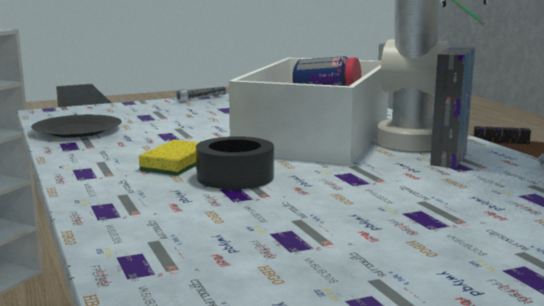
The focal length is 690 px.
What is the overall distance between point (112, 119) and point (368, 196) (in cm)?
60.7

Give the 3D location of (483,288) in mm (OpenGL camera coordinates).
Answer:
(200, -128, -661)

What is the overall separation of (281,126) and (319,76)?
0.159 m

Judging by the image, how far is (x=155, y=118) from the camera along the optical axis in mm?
1395

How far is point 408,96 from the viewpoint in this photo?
3.721ft

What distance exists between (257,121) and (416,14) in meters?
0.293

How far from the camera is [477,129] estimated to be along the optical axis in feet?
8.063

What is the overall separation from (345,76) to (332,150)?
0.175 m

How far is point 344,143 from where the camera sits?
3.474 feet

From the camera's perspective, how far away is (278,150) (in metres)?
1.098

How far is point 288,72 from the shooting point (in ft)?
4.452

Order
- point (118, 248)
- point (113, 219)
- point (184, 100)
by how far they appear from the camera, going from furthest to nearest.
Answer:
1. point (184, 100)
2. point (113, 219)
3. point (118, 248)

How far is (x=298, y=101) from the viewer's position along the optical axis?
1.066 m

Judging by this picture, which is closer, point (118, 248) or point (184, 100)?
point (118, 248)

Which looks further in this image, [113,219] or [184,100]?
[184,100]

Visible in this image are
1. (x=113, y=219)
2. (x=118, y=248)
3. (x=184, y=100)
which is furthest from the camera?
(x=184, y=100)

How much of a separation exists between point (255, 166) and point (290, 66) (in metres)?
0.461

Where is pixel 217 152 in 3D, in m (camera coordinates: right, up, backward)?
(-0.076, 0.001, -0.953)

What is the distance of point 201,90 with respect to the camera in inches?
61.82

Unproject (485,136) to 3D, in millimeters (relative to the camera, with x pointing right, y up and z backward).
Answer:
(745, 56, -2459)

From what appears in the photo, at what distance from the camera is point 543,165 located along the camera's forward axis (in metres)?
1.033

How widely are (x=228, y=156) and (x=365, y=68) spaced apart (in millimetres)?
478
